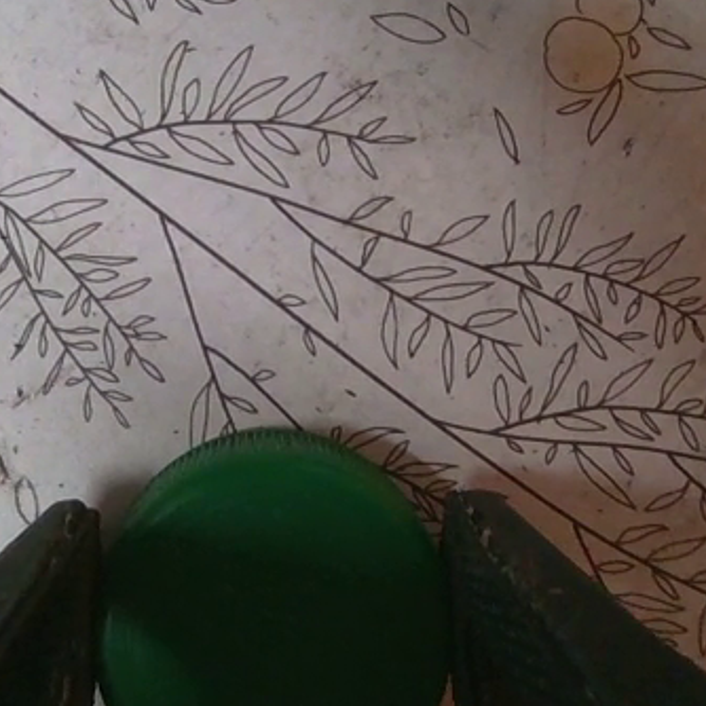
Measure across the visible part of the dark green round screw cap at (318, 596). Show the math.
Real span ≈ 3.6 cm
Endpoints: (104, 596), (444, 596)
Span in the image = 444 - 104 = 340 px
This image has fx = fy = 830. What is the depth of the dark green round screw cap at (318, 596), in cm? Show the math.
Distance = focal length · real span / span in the image = 830 · 3.6 / 340 = 8.8 cm
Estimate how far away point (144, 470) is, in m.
0.10
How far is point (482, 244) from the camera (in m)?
0.10
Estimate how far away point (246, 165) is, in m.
0.10
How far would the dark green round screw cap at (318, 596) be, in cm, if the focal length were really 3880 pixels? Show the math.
Distance = focal length · real span / span in the image = 3880 · 3.6 / 340 = 41.1 cm
